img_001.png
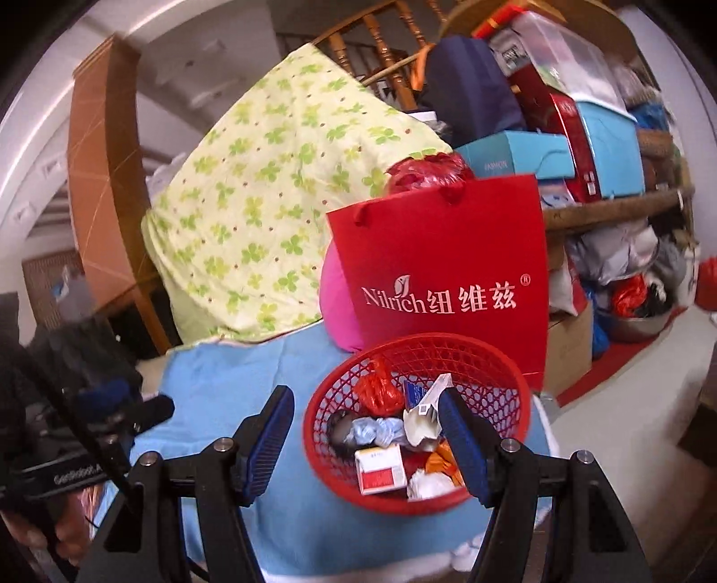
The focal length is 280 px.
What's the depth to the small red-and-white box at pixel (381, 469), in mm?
248 millimetres
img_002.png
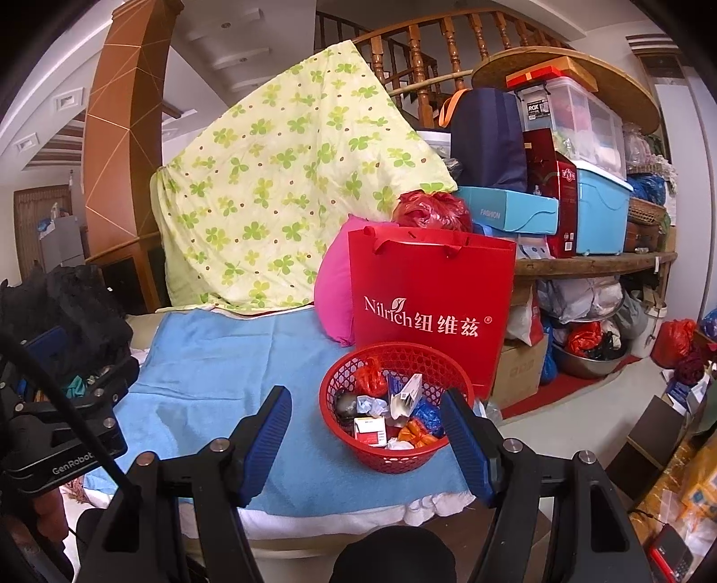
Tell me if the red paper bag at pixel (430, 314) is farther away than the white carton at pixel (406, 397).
yes
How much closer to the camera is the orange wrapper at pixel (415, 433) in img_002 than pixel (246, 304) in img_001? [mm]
706 millimetres
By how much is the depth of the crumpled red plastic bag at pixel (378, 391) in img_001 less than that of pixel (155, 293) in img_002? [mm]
800 millimetres
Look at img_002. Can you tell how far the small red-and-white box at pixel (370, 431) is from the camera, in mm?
391 millimetres
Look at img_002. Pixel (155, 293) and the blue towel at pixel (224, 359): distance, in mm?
757 millimetres
